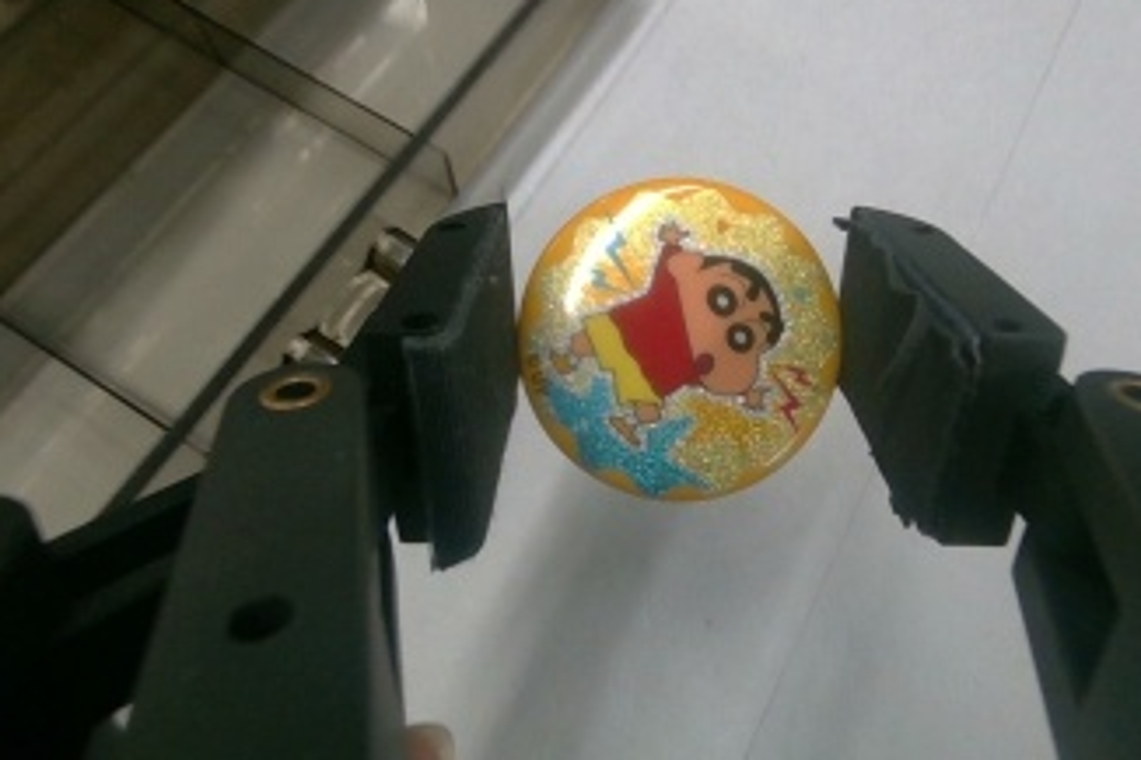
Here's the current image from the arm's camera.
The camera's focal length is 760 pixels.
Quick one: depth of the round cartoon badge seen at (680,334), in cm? 10
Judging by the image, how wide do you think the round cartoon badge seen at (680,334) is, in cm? 4
